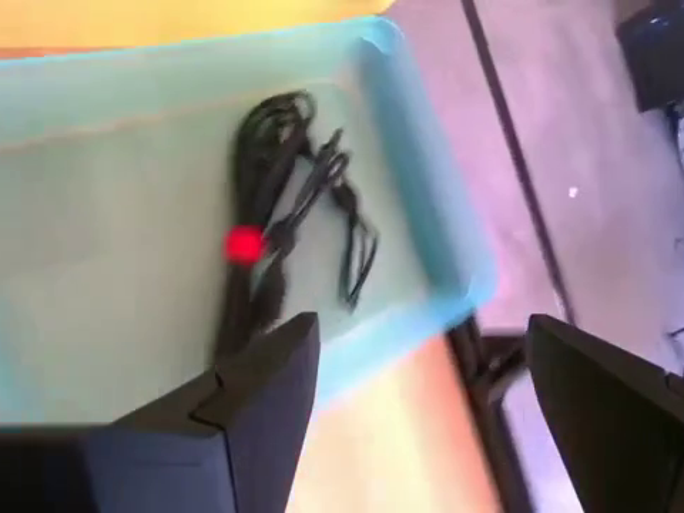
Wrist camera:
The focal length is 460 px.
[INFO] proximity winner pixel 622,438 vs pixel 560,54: pixel 622,438
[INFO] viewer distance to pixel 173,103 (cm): 26
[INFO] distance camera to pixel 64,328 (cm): 23
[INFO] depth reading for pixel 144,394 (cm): 24
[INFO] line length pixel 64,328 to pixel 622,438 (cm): 24
